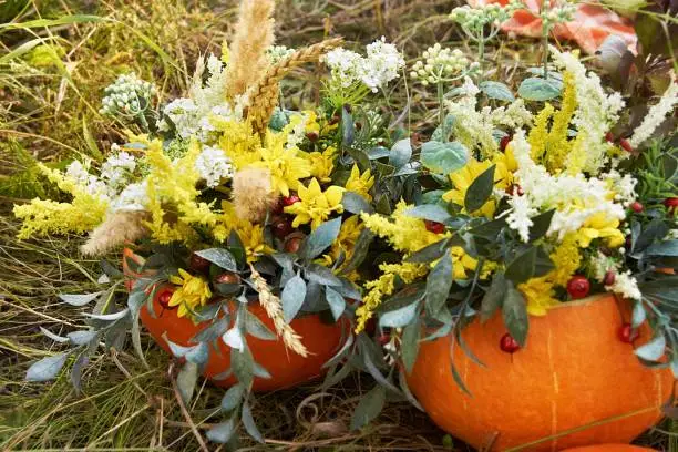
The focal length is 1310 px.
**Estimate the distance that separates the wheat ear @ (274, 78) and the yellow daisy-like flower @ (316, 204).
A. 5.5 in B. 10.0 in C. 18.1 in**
A

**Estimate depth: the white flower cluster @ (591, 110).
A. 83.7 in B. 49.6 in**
B

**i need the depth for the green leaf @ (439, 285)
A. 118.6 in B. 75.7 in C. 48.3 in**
C

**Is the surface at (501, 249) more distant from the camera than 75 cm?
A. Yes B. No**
A

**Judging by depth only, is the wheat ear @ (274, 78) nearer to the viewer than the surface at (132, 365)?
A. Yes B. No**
A

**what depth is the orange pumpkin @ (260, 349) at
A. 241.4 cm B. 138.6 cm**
B

